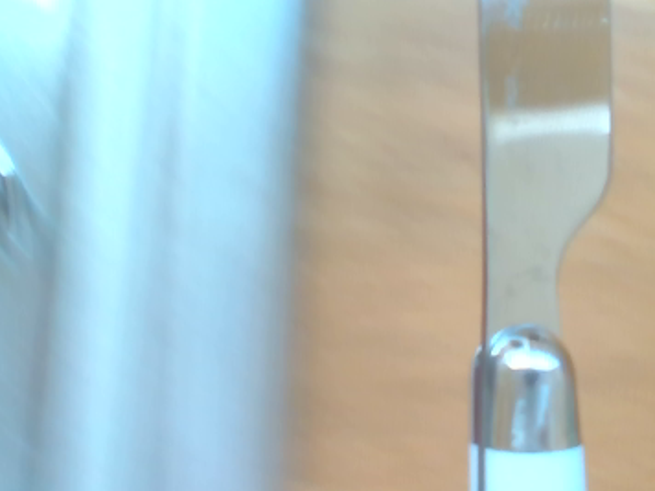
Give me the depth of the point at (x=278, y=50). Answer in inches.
About 8.3 in.
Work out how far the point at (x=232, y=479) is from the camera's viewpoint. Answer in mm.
About 209 mm.
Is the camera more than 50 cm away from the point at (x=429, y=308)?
No.
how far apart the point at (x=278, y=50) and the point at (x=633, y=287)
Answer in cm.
About 8.1 cm.
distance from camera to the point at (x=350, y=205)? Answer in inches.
About 8.3 in.
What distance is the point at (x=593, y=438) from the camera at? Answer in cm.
About 21.5 cm.
